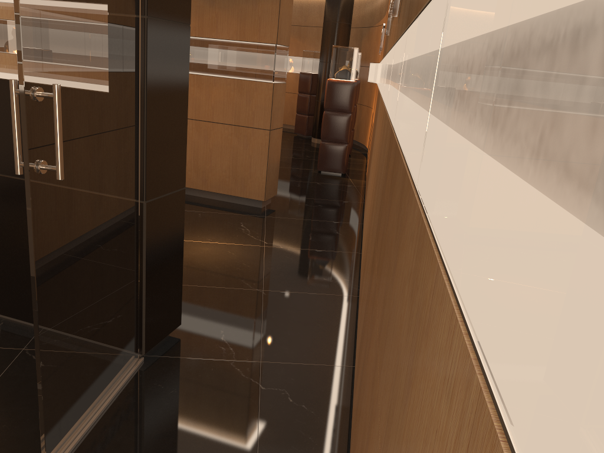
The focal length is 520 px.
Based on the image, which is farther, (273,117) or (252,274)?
(273,117)

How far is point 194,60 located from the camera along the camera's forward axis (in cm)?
597

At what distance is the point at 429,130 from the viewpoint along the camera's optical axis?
995 millimetres

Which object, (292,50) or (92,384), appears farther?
(292,50)

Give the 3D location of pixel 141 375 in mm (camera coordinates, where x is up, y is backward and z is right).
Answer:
(-800, -2811, -861)

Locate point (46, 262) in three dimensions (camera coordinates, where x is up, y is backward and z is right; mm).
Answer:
(-129, -1897, -925)

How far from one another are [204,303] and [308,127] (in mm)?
9432

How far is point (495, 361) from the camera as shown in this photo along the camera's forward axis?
40cm

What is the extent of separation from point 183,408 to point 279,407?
0.48 m

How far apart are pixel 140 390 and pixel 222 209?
3.47m

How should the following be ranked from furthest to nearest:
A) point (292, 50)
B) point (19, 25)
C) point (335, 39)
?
point (292, 50) > point (335, 39) > point (19, 25)

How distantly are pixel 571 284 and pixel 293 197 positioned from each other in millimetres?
6588

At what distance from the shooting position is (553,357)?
11.5 inches

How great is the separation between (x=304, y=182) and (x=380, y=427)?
677 cm

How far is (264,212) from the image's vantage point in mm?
6056

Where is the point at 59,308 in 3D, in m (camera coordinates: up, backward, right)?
(-0.32, -2.02, -0.94)

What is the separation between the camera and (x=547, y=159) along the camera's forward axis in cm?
34

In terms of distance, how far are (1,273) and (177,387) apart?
51.1 inches

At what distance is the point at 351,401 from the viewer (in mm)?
2770

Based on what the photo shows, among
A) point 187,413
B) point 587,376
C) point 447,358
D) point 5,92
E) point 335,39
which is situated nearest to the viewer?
point 587,376

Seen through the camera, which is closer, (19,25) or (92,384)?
(19,25)

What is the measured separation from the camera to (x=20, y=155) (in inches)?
70.4

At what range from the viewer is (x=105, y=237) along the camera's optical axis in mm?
2325
